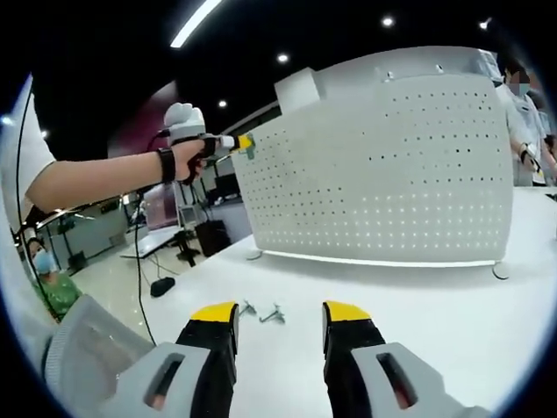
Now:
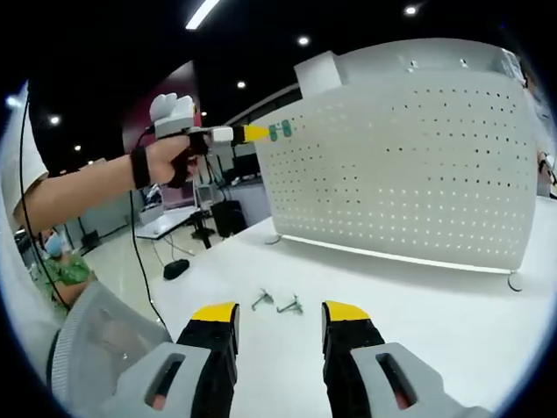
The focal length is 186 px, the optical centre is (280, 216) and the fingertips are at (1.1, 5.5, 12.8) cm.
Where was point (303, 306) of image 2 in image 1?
[285, 315]
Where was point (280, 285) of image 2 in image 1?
[262, 297]
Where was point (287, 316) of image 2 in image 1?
[269, 325]
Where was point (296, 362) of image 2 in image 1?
[281, 367]
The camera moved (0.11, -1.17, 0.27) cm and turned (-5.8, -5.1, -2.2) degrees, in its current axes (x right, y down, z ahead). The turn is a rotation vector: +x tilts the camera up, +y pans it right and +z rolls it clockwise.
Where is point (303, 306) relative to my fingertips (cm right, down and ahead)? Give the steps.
In image 1: (285, 315)
Lens distortion: too large to triangulate
Estimated depth ≈ 29.8 cm
Right of the camera ≈ 4.2 cm
Down from the camera ≈ 15.8 cm
From the fingertips = (right, down, depth) − fingertips = (4.2, 15.8, 29.8) − (1.1, 5.5, 12.8) = (3.1, 10.3, 17.0) cm
Between the fingers? no
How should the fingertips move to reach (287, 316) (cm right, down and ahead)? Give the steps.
In image 1: (269, 325)
Lens distortion: too large to triangulate
Estimated depth ≈ 28.3 cm
Right of the camera ≈ 1.2 cm
Down from the camera ≈ 17.0 cm
From the fingertips = (right, down, depth) − fingertips = (1.2, 17.0, 28.3) − (1.1, 5.5, 12.8) = (0.1, 11.5, 15.5) cm
Between the fingers? no
